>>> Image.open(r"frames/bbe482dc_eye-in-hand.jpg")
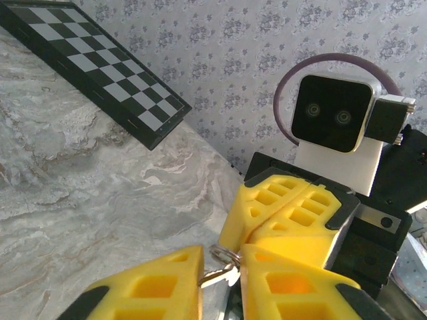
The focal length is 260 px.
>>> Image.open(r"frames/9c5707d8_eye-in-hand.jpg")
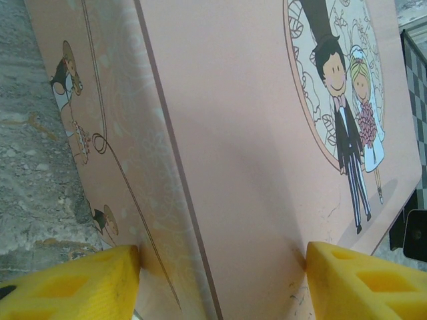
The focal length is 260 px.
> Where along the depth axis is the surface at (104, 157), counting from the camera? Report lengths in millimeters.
88 millimeters
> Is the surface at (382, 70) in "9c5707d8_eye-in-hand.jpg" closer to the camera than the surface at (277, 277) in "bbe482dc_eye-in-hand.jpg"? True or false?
false
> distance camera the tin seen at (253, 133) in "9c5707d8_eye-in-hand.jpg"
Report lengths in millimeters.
78 millimeters
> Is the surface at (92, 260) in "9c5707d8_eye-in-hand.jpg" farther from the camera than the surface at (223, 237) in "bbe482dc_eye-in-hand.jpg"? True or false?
false
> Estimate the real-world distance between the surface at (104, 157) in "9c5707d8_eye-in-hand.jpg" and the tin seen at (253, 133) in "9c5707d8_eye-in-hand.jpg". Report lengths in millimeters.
51 millimeters
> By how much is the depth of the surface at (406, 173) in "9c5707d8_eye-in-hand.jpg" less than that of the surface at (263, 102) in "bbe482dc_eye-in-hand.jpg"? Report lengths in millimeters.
483 millimeters
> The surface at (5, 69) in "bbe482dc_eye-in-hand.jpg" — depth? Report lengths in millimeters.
407 millimeters
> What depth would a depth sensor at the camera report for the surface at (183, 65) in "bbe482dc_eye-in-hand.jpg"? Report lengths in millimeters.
681 millimeters
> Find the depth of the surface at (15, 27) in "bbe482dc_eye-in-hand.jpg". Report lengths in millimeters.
452 millimeters
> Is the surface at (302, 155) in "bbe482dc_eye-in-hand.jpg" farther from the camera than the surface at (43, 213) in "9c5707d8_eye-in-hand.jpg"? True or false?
true
